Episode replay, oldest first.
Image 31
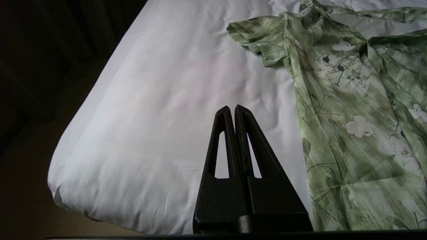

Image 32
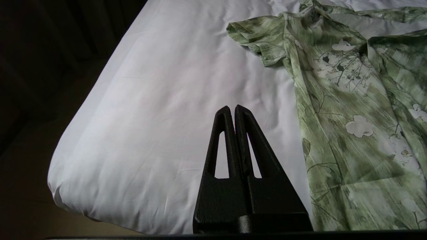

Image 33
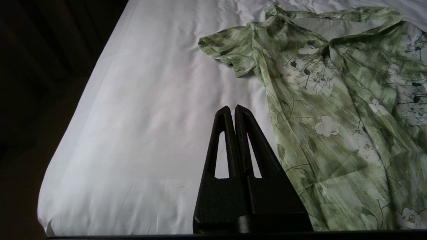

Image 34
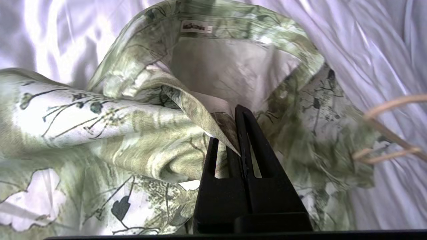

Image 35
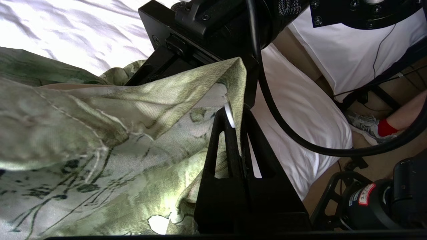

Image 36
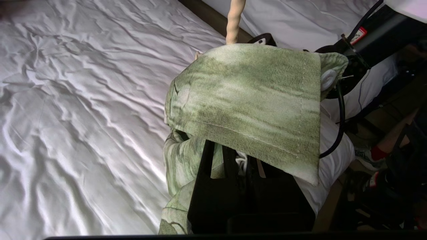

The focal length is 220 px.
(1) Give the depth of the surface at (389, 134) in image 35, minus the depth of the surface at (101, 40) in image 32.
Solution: -0.246m
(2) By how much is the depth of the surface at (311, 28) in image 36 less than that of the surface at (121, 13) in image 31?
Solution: 0.470m
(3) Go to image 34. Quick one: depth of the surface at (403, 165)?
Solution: 0.400m
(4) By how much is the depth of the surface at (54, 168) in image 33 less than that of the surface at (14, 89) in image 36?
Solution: 0.151m
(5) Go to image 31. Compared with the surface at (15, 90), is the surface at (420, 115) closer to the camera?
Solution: Yes
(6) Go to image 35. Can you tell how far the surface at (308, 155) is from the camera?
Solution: 0.442m
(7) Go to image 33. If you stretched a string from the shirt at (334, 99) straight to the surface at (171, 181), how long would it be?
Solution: 0.347m
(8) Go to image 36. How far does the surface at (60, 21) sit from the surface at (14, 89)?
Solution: 0.281m
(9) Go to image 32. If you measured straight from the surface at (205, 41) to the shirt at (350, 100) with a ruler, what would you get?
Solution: 0.317m
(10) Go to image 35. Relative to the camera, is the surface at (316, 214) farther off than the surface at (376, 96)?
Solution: No
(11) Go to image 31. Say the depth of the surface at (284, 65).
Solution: 0.452m
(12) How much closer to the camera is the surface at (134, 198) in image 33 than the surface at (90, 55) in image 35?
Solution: 0.099m
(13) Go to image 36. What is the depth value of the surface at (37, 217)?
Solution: 0.357m
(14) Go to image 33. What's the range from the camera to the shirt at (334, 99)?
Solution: 0.427m
